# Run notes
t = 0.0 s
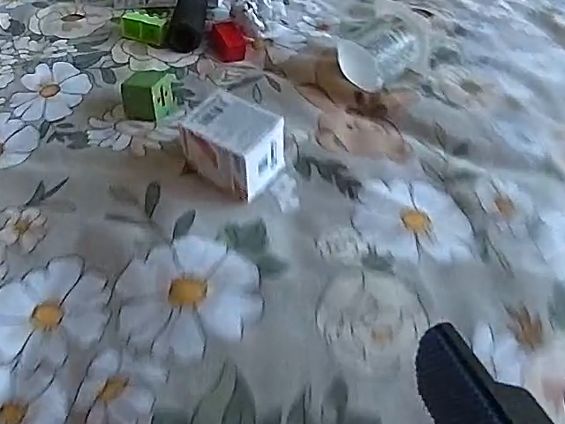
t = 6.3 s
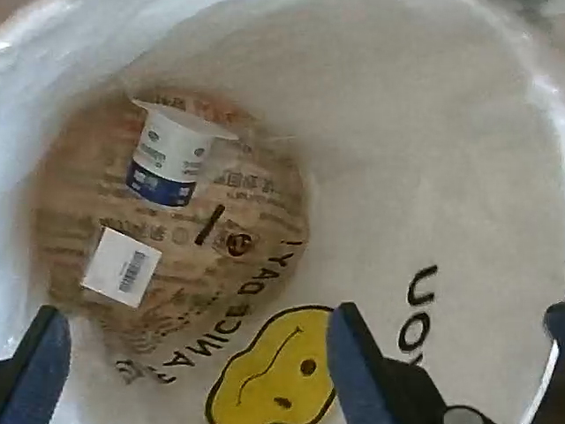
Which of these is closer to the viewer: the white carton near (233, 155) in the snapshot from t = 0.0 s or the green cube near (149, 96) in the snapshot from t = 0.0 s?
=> The white carton.
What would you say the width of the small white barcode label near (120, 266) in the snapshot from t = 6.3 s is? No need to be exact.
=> Roughly 46 millimetres.
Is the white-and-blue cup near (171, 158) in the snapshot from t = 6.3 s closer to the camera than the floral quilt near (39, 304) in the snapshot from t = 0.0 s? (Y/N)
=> N.
